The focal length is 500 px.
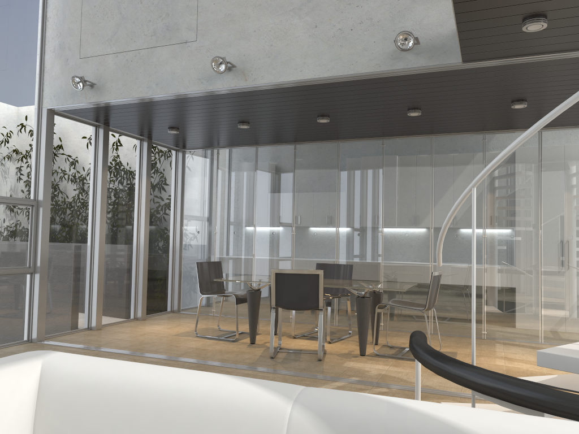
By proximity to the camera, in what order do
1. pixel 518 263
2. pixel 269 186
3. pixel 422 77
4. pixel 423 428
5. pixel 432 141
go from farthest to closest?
pixel 269 186 > pixel 432 141 > pixel 518 263 > pixel 422 77 > pixel 423 428

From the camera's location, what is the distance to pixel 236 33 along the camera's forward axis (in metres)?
4.91

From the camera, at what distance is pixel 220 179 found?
803 centimetres

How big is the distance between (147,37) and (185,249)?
12.6ft

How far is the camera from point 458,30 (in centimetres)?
349

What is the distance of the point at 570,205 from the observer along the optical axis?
6.18m

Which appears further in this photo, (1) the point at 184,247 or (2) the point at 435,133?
(1) the point at 184,247

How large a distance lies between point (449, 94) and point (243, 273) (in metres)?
4.23

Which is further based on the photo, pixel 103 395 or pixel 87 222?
pixel 87 222

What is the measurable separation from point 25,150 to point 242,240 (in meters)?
3.33

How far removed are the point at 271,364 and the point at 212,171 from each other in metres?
3.99

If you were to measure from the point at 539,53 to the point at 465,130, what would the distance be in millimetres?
2662

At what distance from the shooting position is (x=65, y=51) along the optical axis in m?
5.74

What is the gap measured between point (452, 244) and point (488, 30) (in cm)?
370

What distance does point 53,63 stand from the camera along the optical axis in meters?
5.80

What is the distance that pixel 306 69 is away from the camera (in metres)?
4.61

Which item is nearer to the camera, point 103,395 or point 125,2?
point 103,395

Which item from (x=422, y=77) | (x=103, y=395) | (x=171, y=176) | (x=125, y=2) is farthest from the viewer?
(x=171, y=176)

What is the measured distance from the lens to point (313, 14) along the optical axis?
461 centimetres

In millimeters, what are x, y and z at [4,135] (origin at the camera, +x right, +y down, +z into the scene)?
(-3079, -877, 5423)

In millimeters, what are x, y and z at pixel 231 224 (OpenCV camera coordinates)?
(-916, 121, 7926)

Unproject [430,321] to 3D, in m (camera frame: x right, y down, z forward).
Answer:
(1.90, 1.41, 6.75)

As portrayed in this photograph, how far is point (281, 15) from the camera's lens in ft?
15.5
